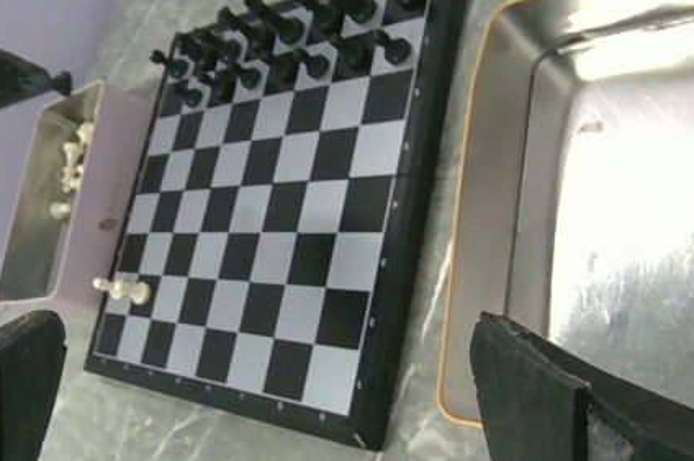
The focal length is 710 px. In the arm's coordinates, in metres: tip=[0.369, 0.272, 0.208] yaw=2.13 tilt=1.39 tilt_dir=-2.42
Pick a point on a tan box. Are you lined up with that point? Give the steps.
Tan box: at (634, 213)
Where the gripper would land if lowered vertically: (617, 451)
Offset right in the image: about 0.028 m
Offset up in the image: about 0.095 m
Image right, in the arm's axes = (cos(yaw), sin(yaw)) = (cos(2.13), sin(2.13)) = (-0.531, 0.848)
Image up, in the arm's axes = (-sin(yaw), cos(yaw)) = (-0.848, -0.531)
Move = offset right * image right + offset up * image up = 0.028 * (-0.531, 0.848) + 0.095 * (-0.848, -0.531) = (-0.095, -0.027) m
Target = tip + move = (0.369, 0.272) + (-0.095, -0.027) = (0.274, 0.245) m
Distance to move = sqrt((-0.095)^2 + (-0.027)^2) = 0.099 m
Lined up (within 0.02 m)? 0.099 >= 0.02, so no
